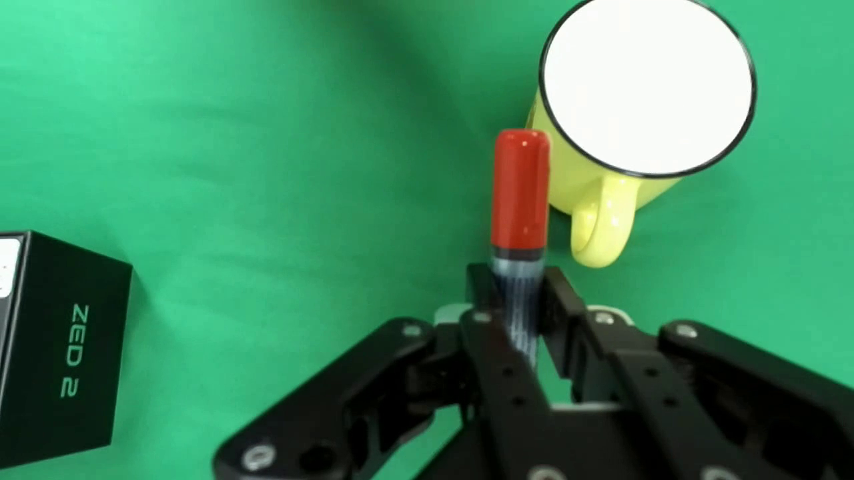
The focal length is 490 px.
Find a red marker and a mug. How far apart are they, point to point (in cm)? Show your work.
Red marker: pixel (520, 182), depth ≈ 15.5 cm
Mug: pixel (644, 99), depth ≈ 21.4 cm
Gap in the image plane ≈ 7.9 cm
Depth gap = 21.4 − 15.5 = 5.9 cm
Straight-line distance = √(gap in the image plane² + depth gap²) = √(7.9² + 5.9²) = 9.9 cm
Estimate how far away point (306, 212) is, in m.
0.300
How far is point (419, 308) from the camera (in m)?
0.284
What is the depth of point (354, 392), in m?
0.097
